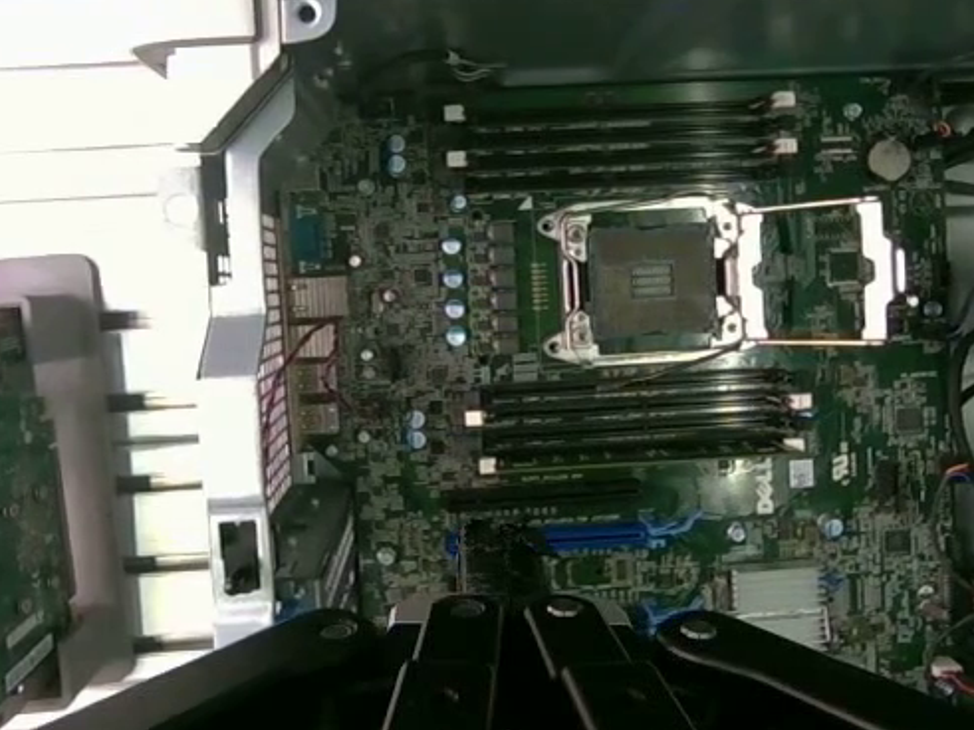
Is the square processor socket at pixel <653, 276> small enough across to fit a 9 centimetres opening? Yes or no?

yes

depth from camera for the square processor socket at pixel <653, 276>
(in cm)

35.9 centimetres

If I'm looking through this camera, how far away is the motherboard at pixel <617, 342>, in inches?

14.2 inches

